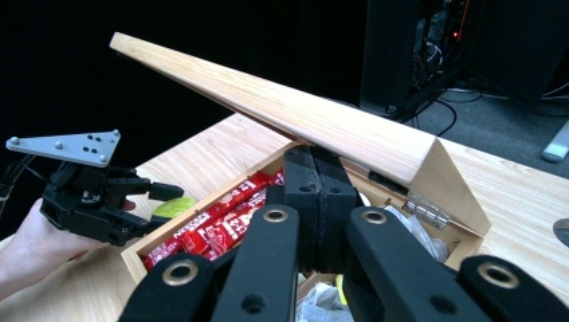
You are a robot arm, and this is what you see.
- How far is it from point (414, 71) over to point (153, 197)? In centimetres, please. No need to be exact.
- 159cm.
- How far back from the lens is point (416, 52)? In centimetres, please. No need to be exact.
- 154cm.
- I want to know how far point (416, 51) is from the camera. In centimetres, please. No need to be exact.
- 154cm.
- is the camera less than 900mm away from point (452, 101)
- No.
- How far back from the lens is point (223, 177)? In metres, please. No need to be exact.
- 0.46m.
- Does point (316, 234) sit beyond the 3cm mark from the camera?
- Yes.
